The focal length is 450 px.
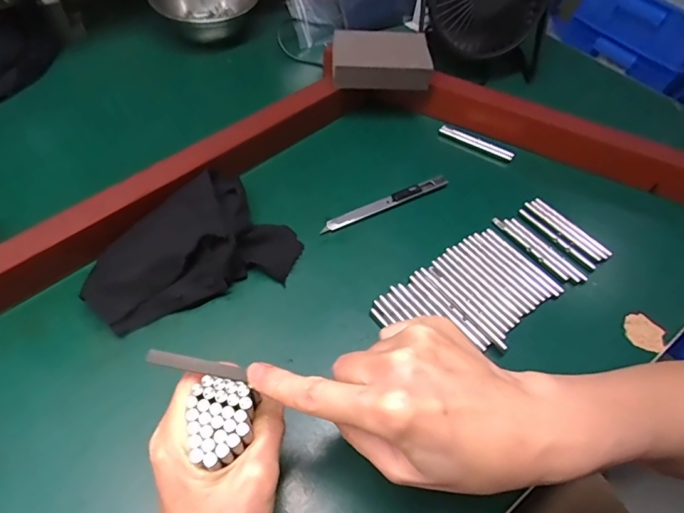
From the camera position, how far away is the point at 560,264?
38.3 centimetres

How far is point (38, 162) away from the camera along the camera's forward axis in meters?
0.50

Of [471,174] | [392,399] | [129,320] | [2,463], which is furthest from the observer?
[471,174]

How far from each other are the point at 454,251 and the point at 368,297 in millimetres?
87

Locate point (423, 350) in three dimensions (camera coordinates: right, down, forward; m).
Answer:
(0.036, 0.042, 0.201)

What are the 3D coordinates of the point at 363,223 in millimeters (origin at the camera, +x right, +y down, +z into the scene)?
(19, -29, 397)

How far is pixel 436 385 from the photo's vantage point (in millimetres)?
193

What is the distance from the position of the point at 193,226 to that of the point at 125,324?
0.09m

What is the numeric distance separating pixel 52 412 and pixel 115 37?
0.46 meters

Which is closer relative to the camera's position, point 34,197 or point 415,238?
point 415,238

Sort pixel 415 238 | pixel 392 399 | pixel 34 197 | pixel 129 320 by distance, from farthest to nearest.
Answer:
pixel 34 197 → pixel 415 238 → pixel 129 320 → pixel 392 399

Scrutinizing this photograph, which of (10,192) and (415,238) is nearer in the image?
(415,238)

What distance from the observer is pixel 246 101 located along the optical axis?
0.56m

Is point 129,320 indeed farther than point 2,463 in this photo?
Yes

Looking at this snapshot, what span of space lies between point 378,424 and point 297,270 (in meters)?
0.20

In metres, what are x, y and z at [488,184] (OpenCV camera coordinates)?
(0.142, -0.071, 0.446)

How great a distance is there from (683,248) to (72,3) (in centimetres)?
79.8

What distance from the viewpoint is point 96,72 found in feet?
1.71

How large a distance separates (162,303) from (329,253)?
0.454 feet

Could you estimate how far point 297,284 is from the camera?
0.36 meters

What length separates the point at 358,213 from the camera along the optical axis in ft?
1.33

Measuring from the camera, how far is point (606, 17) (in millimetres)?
1122

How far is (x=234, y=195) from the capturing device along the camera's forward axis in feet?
1.21
